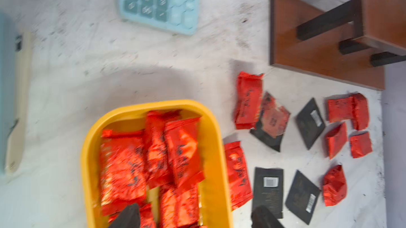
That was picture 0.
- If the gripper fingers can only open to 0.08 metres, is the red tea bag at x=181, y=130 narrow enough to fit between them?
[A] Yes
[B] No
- [A] Yes
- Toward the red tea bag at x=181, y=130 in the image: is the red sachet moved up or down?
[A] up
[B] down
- [A] up
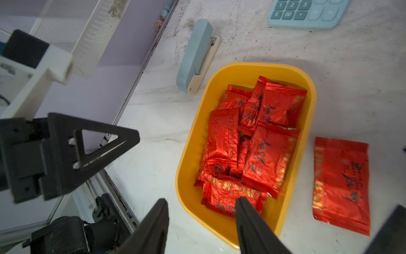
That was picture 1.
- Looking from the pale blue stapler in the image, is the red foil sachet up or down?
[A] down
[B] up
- [A] down
